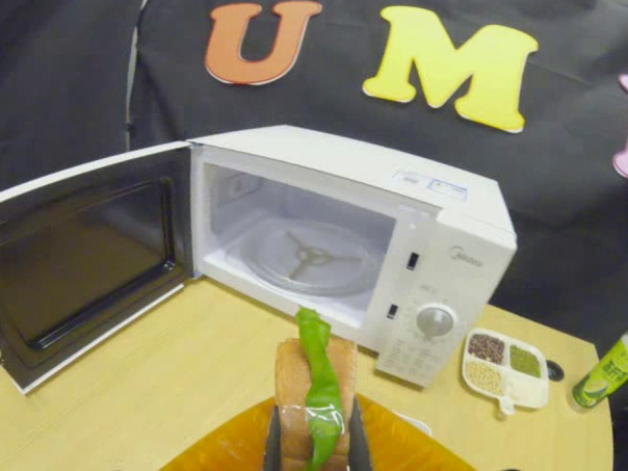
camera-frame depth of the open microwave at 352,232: roughly 25.7 inches
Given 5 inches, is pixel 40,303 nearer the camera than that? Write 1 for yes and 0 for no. 0
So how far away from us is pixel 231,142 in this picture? roughly 17.6 inches
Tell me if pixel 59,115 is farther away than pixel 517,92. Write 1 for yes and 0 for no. 1
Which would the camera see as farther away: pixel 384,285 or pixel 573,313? pixel 573,313
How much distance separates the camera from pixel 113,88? roughly 27.9 inches
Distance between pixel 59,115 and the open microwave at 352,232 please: roughly 37.3 inches
